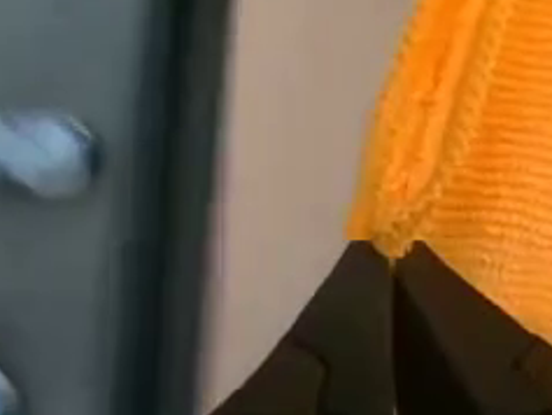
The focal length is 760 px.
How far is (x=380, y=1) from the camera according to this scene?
141 mm

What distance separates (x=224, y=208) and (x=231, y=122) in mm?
17

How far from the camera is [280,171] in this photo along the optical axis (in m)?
0.14

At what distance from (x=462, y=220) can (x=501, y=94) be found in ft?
0.07

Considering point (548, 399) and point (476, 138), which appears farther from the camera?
point (476, 138)

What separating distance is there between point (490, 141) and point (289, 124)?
38mm

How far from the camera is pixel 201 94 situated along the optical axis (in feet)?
0.49

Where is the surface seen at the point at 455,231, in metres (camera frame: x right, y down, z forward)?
(0.030, 0.004, 0.123)

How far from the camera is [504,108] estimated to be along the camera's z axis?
0.407 ft

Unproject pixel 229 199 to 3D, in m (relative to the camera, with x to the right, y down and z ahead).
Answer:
(-0.008, -0.002, 0.143)

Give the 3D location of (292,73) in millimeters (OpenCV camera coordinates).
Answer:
(3, -26, 144)

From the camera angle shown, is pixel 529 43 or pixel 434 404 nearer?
pixel 434 404

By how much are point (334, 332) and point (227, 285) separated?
0.07m

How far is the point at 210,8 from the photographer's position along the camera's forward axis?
15.2 cm

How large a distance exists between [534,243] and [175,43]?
0.266ft

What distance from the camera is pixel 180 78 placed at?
153 mm

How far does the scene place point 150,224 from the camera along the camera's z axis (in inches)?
5.97

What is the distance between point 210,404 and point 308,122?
0.175ft

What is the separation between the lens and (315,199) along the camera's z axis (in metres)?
0.14

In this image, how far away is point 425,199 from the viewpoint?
12.1 centimetres
